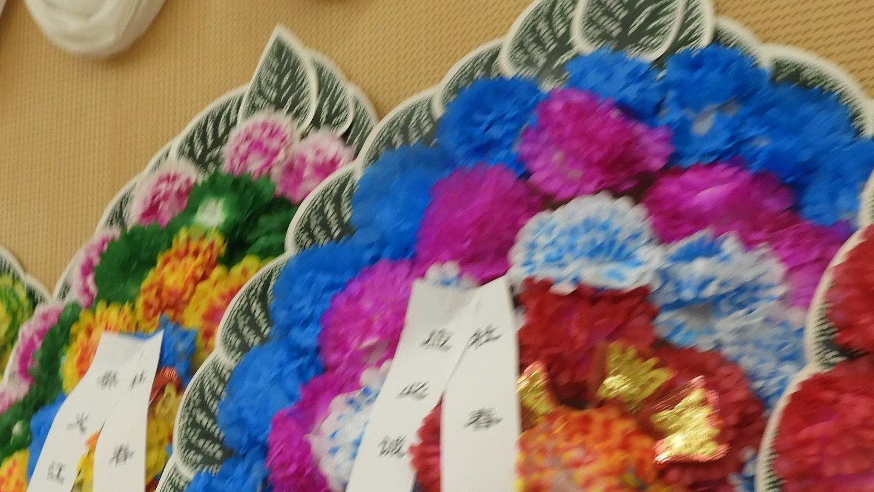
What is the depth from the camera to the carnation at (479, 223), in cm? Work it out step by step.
Opposite edges: (500, 165), (464, 275)
Real size across the line of sight ≈ 16.1 cm
Size in pixels = √((500 − 464)² + (275 − 165)²) = 116 px
Focal length ≈ 1260 px
Depth = focal length × real size ÷ size in pixels = 1260 × 16.1 ÷ 116 = 174.9 cm
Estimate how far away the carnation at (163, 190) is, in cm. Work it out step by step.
Opposite edges: (176, 161), (151, 223)
Real size across the line of sight ≈ 11.0 cm
Size in pixels = √((176 − 151)² + (223 − 161)²) = 67 px
Depth = focal length × real size ÷ size in pixels = 1260 × 11.0 ÷ 67 = 206.9 cm
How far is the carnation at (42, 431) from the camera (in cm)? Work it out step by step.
Opposite edges: (63, 392), (26, 479)
Real size across the line of sight ≈ 14.4 cm
Size in pixels = √((63 − 26)² + (479 − 392)²) = 95 px
Depth = focal length × real size ÷ size in pixels = 1260 × 14.4 ÷ 95 = 191.0 cm
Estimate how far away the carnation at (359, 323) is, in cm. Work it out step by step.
Opposite edges: (382, 259), (358, 374)
Real size across the line of sight ≈ 16.5 cm
Size in pixels = √((382 − 358)² + (374 − 259)²) = 117 px
Depth = focal length × real size ÷ size in pixels = 1260 × 16.5 ÷ 117 = 177.7 cm
